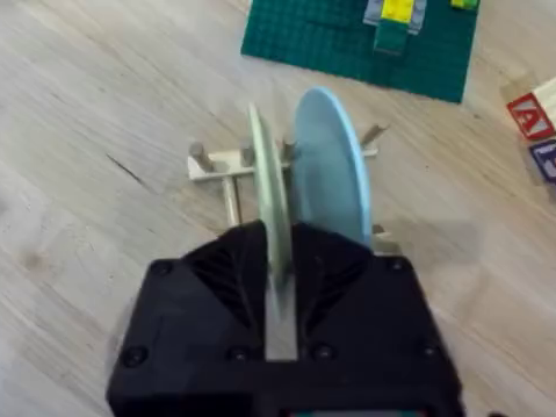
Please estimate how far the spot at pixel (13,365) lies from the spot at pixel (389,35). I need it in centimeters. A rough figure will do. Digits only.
31

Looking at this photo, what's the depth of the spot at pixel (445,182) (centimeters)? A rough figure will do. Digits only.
30

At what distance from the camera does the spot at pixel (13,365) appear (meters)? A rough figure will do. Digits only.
0.28

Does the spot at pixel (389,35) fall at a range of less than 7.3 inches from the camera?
no

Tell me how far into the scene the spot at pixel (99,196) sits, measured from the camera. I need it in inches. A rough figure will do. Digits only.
11

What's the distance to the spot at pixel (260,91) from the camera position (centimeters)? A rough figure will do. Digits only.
30

